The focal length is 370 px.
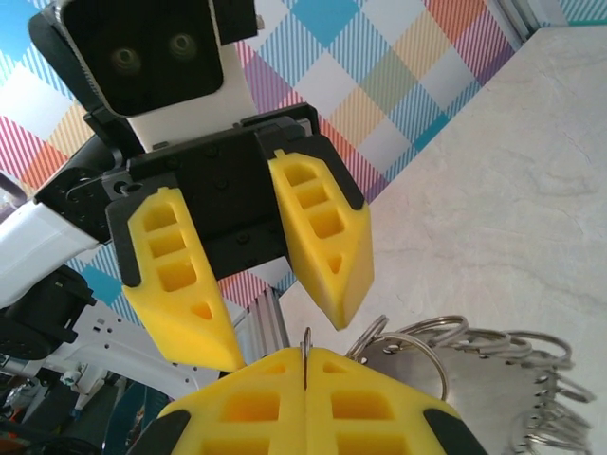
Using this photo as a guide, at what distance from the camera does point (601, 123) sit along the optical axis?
45.9 cm

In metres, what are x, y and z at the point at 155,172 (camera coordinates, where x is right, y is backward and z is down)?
(-0.056, -0.145, -0.022)

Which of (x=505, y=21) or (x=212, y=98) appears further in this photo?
(x=505, y=21)

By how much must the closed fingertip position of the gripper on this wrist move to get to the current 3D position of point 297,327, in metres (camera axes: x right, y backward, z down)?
(-0.005, -0.597, 0.148)

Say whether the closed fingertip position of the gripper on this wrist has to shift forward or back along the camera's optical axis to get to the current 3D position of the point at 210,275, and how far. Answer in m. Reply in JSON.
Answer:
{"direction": "forward", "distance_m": 0.019}

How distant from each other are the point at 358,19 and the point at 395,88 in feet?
0.47

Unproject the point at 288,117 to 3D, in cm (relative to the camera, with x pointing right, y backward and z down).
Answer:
(-0.4, -16.3, -4.9)

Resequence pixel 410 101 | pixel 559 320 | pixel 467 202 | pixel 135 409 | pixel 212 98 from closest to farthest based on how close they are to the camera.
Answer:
pixel 212 98, pixel 559 320, pixel 467 202, pixel 410 101, pixel 135 409

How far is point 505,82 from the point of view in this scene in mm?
639

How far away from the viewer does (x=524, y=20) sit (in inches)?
26.89

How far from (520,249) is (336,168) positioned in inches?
15.84

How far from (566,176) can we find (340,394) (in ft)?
1.67

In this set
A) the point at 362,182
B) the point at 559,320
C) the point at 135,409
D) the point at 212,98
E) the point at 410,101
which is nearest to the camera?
the point at 212,98

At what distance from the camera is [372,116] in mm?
728

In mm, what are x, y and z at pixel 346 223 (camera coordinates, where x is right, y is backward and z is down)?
(15, -121, -2)

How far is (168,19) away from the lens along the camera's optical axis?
0.12 m

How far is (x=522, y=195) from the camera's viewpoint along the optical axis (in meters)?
0.49

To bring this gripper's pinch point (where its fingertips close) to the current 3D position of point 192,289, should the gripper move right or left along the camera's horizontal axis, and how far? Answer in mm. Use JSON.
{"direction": "left", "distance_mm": 33}

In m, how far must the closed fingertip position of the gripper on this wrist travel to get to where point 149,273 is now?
0.05

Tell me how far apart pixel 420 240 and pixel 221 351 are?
523 mm

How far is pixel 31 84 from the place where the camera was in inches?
23.23

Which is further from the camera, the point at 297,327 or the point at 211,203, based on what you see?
the point at 297,327

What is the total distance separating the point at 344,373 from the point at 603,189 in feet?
1.57

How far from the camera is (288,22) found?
0.62 m

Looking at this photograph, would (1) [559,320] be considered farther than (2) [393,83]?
No

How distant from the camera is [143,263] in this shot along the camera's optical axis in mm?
113

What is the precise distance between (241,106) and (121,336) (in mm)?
412
